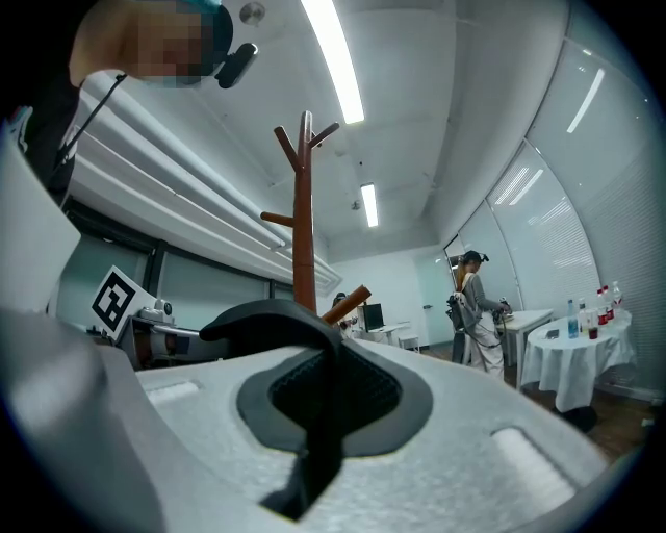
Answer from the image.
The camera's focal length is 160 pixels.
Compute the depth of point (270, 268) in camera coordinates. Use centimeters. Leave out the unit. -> 228
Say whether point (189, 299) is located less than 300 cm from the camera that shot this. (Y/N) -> Y.
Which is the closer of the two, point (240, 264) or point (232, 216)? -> point (232, 216)
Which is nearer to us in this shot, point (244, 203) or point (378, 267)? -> point (244, 203)
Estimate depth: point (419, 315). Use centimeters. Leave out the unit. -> 360
